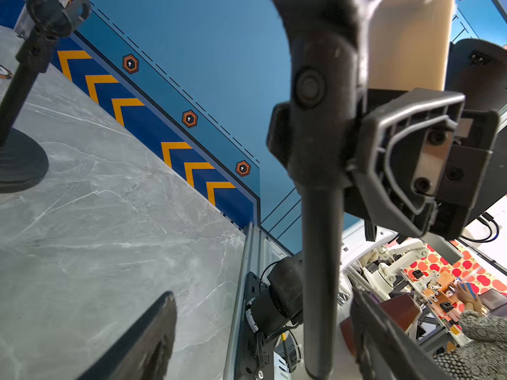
Relative to the gripper's fingertips, the black pole @ column 26, row 76 is positioned 262 millimetres left, 66 millimetres up and 204 millimetres forward.
